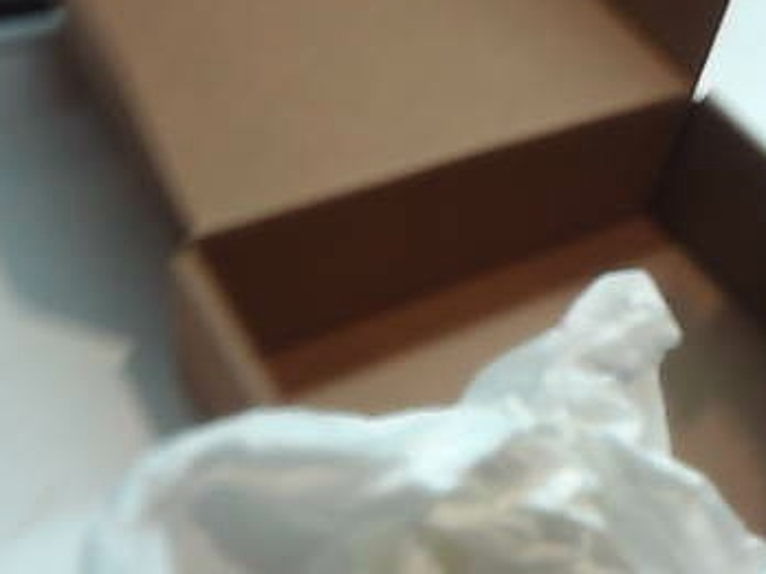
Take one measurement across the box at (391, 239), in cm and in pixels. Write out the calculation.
True size ≈ 22.9 cm
Opposite edges: (188, 382), (725, 5)
Size in the image = √((725 - 188)² + (382 - 5)²) = 656 px
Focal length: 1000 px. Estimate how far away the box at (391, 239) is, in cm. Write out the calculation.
Depth = focal length × true size / size in the image = 1000 × 22.9 / 656 = 34.9 cm
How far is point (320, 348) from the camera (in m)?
0.330
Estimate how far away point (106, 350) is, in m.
0.310
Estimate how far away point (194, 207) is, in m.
0.278
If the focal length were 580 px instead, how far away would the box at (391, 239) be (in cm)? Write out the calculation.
Depth = focal length × true size / size in the image = 580 × 22.9 / 656 = 20.2 cm
